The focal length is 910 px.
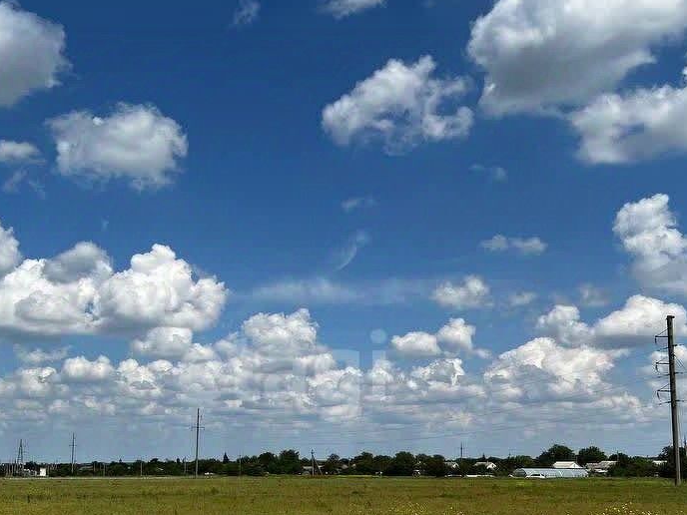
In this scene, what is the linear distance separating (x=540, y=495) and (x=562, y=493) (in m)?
3.38

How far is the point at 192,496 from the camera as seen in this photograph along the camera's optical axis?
234ft

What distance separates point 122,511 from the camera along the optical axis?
4929 cm

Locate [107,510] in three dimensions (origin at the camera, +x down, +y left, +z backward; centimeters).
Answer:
(1419, 1322, -5025)

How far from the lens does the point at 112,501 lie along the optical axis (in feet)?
204

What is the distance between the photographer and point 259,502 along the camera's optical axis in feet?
196

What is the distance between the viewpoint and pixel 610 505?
51.8 meters

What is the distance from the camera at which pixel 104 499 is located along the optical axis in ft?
214

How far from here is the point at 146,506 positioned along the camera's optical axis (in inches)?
2165

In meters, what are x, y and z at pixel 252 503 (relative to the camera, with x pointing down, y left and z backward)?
(15.84, 5.90, -58.29)

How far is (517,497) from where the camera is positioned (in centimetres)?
6614

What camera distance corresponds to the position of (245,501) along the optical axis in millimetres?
60813

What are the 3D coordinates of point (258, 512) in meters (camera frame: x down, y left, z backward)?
(13.54, 4.55, -48.09)

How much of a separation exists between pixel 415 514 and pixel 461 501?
886 inches
